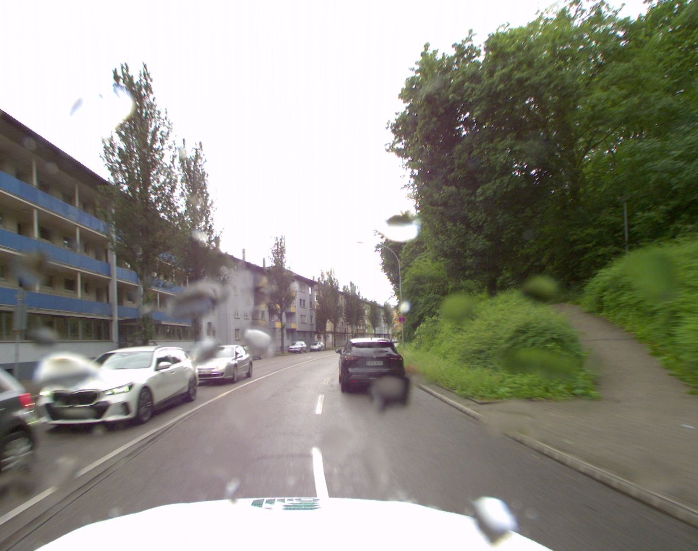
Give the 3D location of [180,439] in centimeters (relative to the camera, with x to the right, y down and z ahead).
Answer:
(-269, 255, 602)

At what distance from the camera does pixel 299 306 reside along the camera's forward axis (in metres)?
70.8

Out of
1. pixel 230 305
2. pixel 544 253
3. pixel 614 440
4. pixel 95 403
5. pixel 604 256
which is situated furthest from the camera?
pixel 230 305

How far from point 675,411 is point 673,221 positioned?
18.5 meters

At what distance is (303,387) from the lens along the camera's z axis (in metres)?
13.6

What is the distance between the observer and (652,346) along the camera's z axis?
12734mm

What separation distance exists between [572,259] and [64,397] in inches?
1170

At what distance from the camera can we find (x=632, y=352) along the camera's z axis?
13231 millimetres

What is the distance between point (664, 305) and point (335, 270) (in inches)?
2717

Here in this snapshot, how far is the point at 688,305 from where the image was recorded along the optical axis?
11.1 m

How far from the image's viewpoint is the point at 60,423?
20.7 ft

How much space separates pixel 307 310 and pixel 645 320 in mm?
62806

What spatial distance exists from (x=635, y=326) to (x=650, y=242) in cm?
930

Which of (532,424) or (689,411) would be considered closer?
(532,424)

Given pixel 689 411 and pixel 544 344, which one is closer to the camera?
pixel 689 411

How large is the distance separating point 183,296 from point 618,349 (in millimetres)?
34153

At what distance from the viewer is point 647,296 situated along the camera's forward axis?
45.5 ft

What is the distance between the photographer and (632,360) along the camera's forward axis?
483 inches

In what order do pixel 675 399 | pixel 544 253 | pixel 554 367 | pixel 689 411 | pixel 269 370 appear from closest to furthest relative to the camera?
pixel 689 411 → pixel 675 399 → pixel 554 367 → pixel 269 370 → pixel 544 253

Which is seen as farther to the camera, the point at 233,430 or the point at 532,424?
the point at 532,424

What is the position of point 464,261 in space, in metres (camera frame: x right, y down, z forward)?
(5.91, -0.59, 24.26)

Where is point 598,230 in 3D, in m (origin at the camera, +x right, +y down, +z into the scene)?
(13.01, -2.13, 25.68)

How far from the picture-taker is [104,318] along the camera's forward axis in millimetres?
24356
